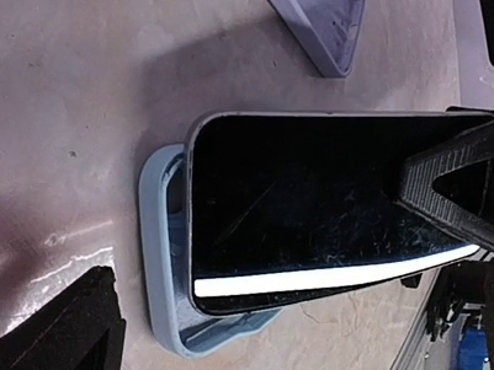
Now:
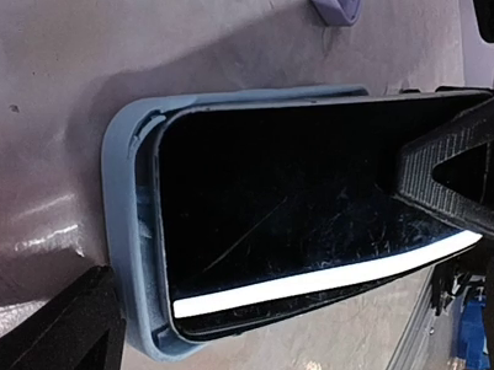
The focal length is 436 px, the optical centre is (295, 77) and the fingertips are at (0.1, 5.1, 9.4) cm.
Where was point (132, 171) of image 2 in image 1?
[164, 200]
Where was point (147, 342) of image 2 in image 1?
[175, 339]
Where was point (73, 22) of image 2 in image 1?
[116, 86]
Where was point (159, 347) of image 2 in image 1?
[185, 344]
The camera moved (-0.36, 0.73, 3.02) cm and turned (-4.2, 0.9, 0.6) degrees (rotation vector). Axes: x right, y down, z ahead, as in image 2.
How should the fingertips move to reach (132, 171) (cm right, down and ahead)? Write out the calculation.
Match in image 1: (164, 200)
Lens distortion: large, but it mostly cancels out here
Corrected for the turn = (164, 200) rotated by (4.2, -0.9, -0.6) degrees = (160, 168)
Disparity in x = 160 - 132 = 28 px
Pixels from centre = 160 - 295 = -135 px
Depth = (focal length * move right - pixels from centre * move ahead) / disparity = (436 * (-0.36) - (-135) * 3.02) / 28 = (-156.96 - (-407.7)) / 28 = 250.74 / 28 = 9.0 cm
Right of the camera ~ -3.6 cm
Down from the camera ~ 2.1 cm
From the fingertips = (right, down, depth) - fingertips = (-3.6, 2.1, 9.0) - (0.1, 5.1, 9.4) = (-3.7, -3.0, -0.4) cm
Would the fingertips close on that exact spot? no
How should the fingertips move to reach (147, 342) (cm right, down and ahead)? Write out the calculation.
Match in image 1: (175, 339)
Lens distortion: too large to triangulate
Depth ~ 9.4 cm
Right of the camera ~ -3.8 cm
Down from the camera ~ 6.9 cm
From the fingertips = (right, down, depth) - fingertips = (-3.8, 6.9, 9.4) - (0.1, 5.1, 9.4) = (-3.9, 1.8, 0.0) cm
Would the fingertips close on that exact spot? maybe
